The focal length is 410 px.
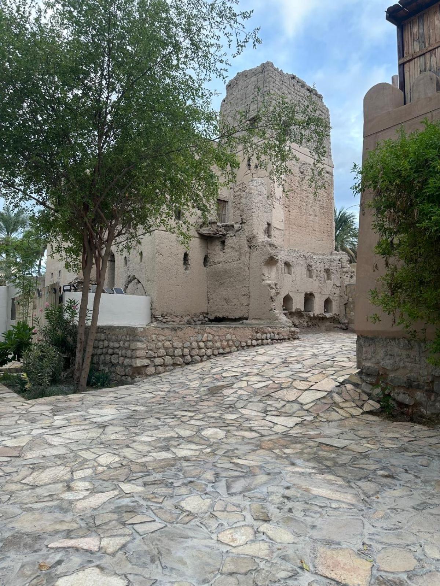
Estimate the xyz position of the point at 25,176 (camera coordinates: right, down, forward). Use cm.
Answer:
(-418, -251, 888)

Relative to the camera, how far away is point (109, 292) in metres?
16.8

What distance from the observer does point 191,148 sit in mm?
9312

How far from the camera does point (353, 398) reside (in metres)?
6.55

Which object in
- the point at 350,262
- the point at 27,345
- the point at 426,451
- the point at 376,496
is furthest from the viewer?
the point at 350,262

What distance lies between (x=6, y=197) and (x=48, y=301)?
5.27 metres

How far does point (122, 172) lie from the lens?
8562 millimetres

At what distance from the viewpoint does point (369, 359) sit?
21.9ft

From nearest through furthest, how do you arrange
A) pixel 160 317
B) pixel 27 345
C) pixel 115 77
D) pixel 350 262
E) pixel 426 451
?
pixel 426 451 → pixel 115 77 → pixel 27 345 → pixel 160 317 → pixel 350 262

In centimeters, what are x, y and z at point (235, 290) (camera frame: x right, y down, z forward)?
(62, -11, 1634)

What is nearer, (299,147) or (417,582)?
(417,582)

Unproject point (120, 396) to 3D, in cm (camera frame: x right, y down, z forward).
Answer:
(-191, 200, 792)

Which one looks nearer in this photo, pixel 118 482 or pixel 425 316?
pixel 118 482

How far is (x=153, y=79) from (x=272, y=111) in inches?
104

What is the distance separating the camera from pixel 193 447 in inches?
187

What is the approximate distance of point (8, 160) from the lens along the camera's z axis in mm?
8195

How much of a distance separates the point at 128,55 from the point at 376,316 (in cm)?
660

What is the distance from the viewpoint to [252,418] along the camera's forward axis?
6.23m

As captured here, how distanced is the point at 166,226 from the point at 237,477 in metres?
7.74

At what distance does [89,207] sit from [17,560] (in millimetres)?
7827

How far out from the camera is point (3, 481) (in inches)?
146

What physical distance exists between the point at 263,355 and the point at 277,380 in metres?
2.38

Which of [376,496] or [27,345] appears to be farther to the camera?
[27,345]
